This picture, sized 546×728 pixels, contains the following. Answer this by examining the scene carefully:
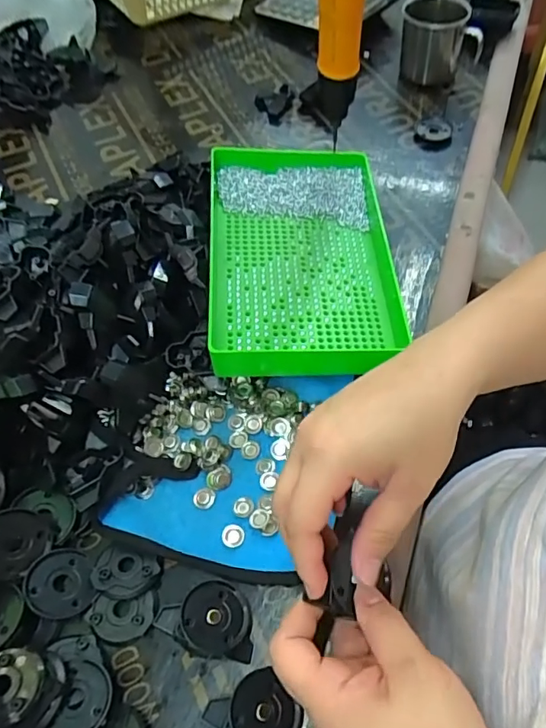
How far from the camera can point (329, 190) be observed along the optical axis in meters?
0.500

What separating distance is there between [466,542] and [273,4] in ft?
2.273

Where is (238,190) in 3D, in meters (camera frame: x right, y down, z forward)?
(-0.024, -0.152, 0.499)

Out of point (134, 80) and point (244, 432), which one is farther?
point (134, 80)

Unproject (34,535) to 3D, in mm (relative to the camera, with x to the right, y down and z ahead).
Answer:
(-149, 115, 347)

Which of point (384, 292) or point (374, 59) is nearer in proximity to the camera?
point (384, 292)

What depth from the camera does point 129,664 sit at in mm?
316

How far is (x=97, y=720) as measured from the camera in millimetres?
287

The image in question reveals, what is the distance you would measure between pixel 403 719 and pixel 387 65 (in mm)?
678

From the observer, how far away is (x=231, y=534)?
0.350m

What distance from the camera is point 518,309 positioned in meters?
0.288

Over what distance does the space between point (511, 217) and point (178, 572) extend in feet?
3.615

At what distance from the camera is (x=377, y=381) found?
263 millimetres

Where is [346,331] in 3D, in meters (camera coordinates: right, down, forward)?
(0.064, -0.022, 0.412)

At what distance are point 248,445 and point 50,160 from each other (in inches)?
15.83

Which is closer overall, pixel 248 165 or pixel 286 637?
pixel 286 637

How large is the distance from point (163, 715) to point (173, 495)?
13.7cm

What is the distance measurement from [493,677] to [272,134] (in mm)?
561

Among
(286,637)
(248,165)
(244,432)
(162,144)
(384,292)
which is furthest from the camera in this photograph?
(162,144)

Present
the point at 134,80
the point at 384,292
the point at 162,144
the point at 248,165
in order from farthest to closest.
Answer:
1. the point at 134,80
2. the point at 162,144
3. the point at 248,165
4. the point at 384,292

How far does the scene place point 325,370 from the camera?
38.2 cm

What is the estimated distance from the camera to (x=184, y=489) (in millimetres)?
377

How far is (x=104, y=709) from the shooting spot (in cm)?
29.1
